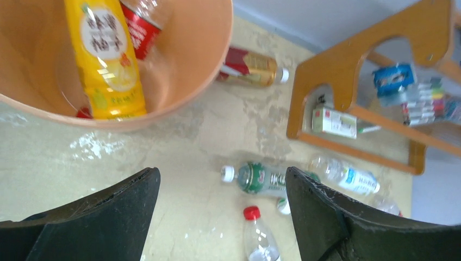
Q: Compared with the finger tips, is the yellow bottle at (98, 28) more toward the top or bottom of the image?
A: top
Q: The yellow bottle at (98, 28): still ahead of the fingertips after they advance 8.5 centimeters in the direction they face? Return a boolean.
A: true
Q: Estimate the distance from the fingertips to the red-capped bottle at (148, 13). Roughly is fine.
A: 27 centimeters
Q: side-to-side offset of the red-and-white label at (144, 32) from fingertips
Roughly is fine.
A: 11 centimeters to the left
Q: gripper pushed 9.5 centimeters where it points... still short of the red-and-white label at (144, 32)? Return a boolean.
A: true
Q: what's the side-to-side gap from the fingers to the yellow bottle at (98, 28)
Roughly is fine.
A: 14 centimeters to the left
